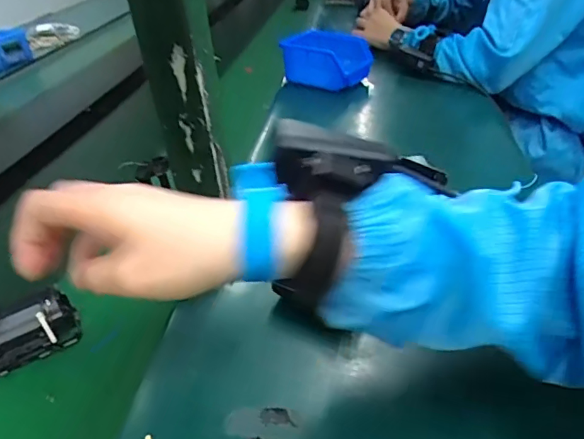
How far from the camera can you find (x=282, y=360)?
35.9cm

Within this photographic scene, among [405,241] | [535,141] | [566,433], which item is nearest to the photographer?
[405,241]

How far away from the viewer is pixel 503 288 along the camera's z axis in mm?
262

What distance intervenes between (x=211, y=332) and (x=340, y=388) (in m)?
0.106

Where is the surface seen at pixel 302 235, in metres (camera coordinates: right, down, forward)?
(0.005, 0.008, 0.235)

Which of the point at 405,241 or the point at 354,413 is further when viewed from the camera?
the point at 354,413

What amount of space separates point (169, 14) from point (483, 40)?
0.641m

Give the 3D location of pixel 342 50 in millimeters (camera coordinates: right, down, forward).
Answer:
(88, -296, 830)

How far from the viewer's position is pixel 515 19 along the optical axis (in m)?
0.753

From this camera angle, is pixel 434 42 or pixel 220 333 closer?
pixel 220 333

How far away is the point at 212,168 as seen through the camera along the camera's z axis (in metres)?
0.387

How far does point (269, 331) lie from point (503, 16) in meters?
0.683

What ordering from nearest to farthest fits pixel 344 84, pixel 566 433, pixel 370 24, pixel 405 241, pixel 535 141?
1. pixel 405 241
2. pixel 566 433
3. pixel 344 84
4. pixel 535 141
5. pixel 370 24

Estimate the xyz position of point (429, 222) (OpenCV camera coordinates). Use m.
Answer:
(0.072, 0.002, 0.249)

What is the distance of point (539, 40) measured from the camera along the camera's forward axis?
2.580ft

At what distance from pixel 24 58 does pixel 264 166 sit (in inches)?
47.76

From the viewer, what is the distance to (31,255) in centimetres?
26.0

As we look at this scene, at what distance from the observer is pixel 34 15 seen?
1586 millimetres

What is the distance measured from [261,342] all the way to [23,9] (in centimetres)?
169.8

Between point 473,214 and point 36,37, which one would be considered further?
point 36,37

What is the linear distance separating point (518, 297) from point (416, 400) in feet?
0.398

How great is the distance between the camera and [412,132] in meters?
0.936

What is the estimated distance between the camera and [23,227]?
0.847 feet
